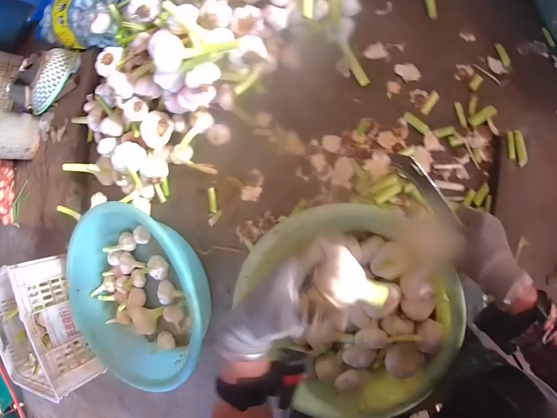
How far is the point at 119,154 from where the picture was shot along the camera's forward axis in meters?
0.571

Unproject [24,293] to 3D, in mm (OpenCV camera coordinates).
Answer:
(-598, 188, 536)

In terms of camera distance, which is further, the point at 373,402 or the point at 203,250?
the point at 203,250

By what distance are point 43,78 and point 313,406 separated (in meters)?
1.095

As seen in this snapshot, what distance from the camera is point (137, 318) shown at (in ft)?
2.210

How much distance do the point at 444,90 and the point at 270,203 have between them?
1.263 ft

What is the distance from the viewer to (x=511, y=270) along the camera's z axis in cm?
27.8

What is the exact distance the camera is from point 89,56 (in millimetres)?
730

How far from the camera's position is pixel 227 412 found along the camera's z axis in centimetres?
29.6

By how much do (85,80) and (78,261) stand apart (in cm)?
50.9

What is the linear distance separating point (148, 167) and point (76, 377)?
548 millimetres

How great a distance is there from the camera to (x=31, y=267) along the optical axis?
0.575 metres

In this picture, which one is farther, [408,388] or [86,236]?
[86,236]

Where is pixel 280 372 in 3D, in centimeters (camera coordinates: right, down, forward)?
(0.1, 18.6, 32.3)

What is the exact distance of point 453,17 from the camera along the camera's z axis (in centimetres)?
45.1

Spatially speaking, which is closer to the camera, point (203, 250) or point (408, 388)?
point (408, 388)

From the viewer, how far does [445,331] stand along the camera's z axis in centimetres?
39.9

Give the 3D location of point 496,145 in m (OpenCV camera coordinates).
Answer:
(0.370, -0.112, 0.433)

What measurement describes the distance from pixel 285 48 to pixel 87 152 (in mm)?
611

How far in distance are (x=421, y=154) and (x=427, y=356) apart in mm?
334

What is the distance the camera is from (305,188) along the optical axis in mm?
564
